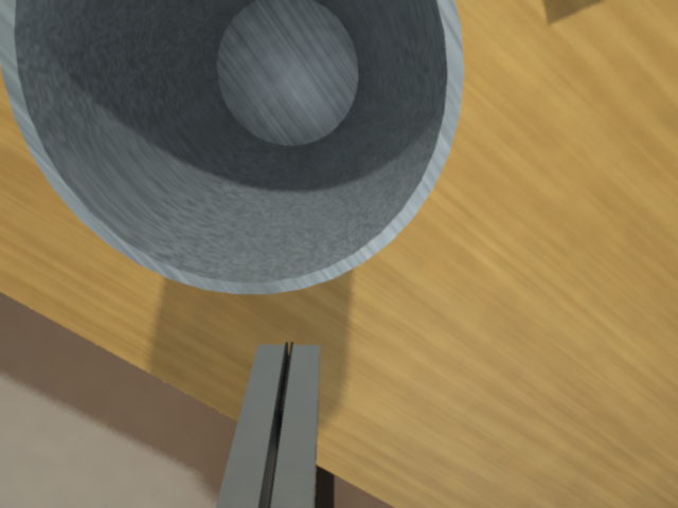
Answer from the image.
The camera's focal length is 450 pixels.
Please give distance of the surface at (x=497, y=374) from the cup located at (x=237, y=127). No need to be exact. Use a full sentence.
The distance from the surface at (x=497, y=374) to the cup located at (x=237, y=127) is 7 inches.
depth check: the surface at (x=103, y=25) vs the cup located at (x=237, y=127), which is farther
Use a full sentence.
Given the surface at (x=103, y=25) and the cup located at (x=237, y=127), the farther one from the lens is the cup located at (x=237, y=127).
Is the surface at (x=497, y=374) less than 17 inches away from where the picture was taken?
Yes
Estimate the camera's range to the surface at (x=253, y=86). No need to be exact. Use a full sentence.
The camera is separated from the surface at (x=253, y=86) by 7 inches.
